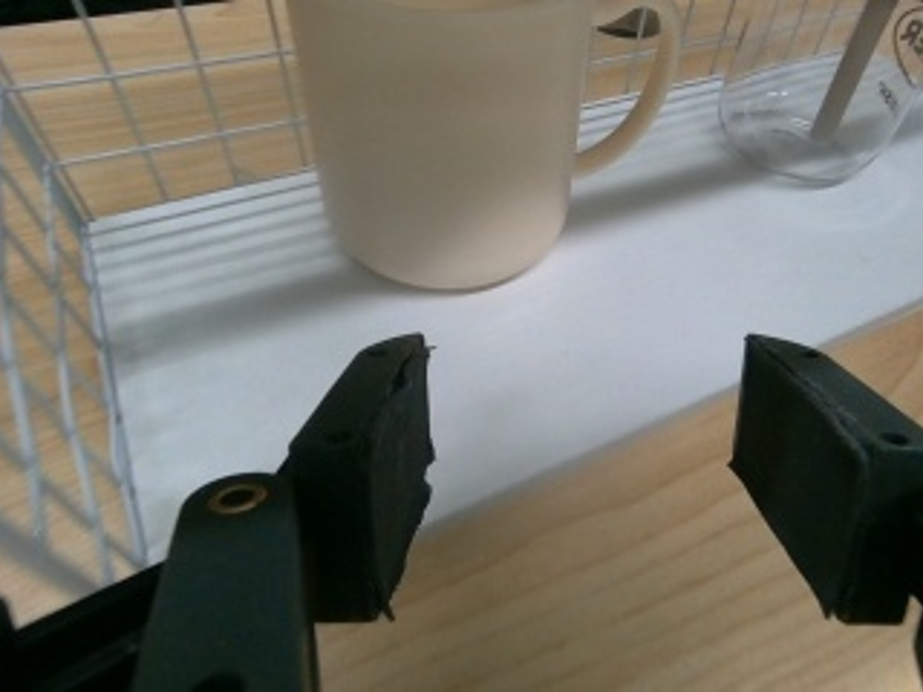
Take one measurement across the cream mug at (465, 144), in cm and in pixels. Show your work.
Physical span ~ 10.2 cm
Opposite edges: (315, 144), (630, 144)
Span in the image = 630 - 315 = 315 px
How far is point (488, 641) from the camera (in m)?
0.159
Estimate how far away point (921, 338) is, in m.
0.236
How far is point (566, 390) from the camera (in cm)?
19.0
